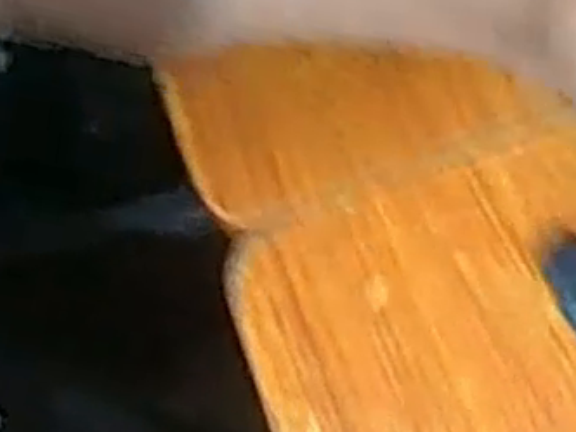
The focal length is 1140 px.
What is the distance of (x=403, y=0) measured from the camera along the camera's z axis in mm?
316

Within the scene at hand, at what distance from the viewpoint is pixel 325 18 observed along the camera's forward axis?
32.8 centimetres

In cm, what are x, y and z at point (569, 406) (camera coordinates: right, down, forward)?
(7.9, 5.4, 31.3)

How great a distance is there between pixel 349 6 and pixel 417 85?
0.04 meters

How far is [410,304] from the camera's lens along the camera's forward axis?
1.086 feet

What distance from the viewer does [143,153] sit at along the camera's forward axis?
94.7 cm

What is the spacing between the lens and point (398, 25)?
322 mm

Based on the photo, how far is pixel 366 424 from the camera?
32.2 cm

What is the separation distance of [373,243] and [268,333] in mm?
40

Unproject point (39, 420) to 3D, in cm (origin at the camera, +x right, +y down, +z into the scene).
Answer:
(-8.1, 6.9, 41.0)

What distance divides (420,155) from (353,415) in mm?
81

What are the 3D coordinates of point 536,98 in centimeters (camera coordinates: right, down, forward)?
(7.7, -3.7, 34.8)

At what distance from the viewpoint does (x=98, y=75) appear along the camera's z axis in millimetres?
920

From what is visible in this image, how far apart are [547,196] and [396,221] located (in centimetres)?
4.6

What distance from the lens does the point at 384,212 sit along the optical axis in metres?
0.34

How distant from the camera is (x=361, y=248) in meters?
0.34
